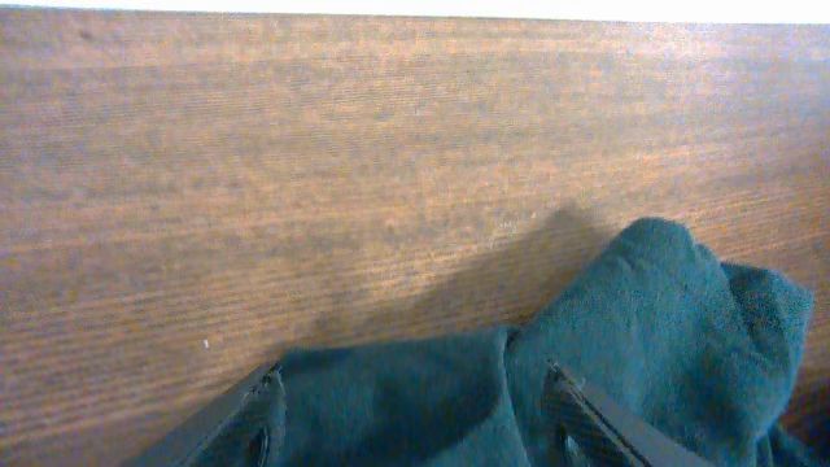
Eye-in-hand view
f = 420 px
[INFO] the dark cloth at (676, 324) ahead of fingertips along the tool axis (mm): 42
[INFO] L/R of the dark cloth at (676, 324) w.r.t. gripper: right
